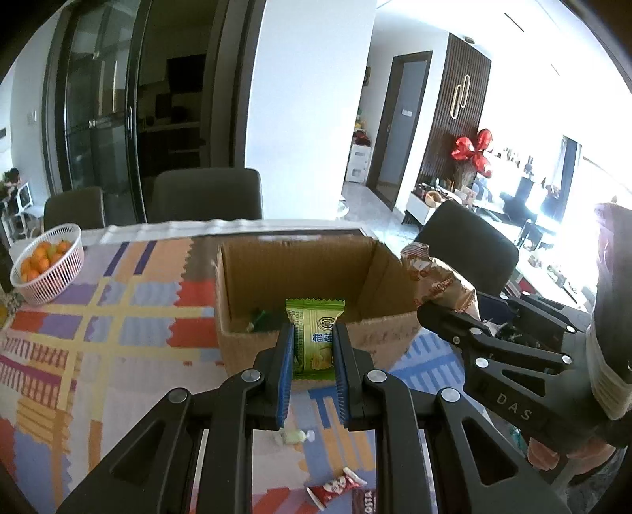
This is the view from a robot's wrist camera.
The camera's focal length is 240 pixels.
The distance between the lens and the open brown cardboard box at x=263, y=280 is 34 cm.
From the camera's viewpoint, the closer of the colourful patterned tablecloth at x=119, y=316 and the pale green wrapped candy at x=294, y=435 is the pale green wrapped candy.
In this photo, of the spot at x=217, y=78 and the spot at x=485, y=273, the one closer to the camera is the spot at x=485, y=273.
The range from the camera to the spot at x=205, y=223 is 61 cm.
Out of the spot at x=310, y=130 and the spot at x=452, y=328, closest to the camera is the spot at x=452, y=328.
Of the spot at x=293, y=458 and the spot at x=280, y=68, nearest the camera position is the spot at x=293, y=458.
The actual distance between the pale green wrapped candy at x=294, y=435 and the open brown cardboard box at x=263, y=280 is close to 22 cm.
